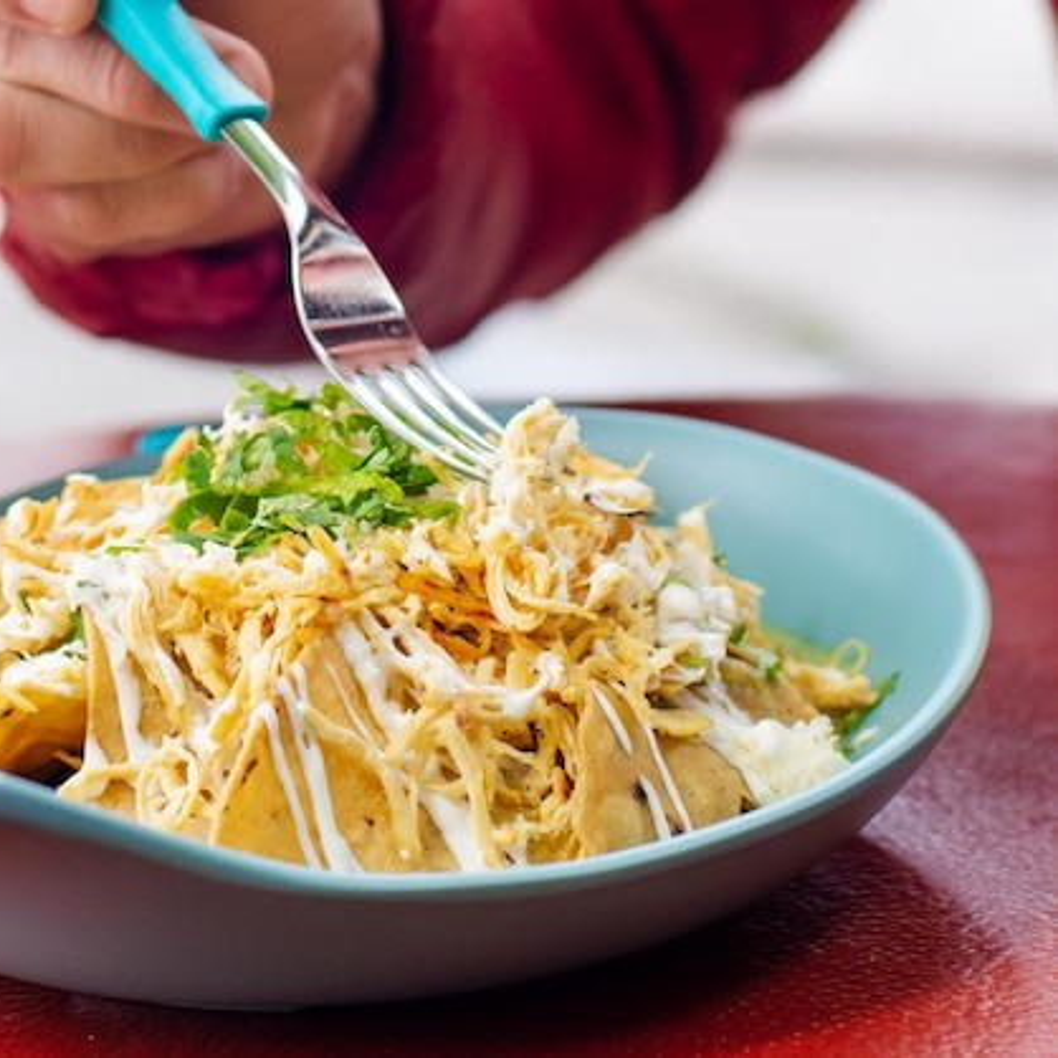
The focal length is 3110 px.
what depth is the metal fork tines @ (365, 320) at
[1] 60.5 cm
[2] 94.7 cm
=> 1
